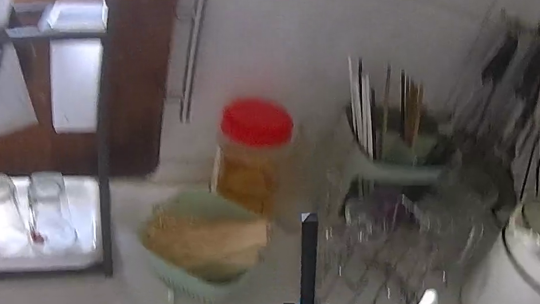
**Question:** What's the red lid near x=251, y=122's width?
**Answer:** 0.090 meters

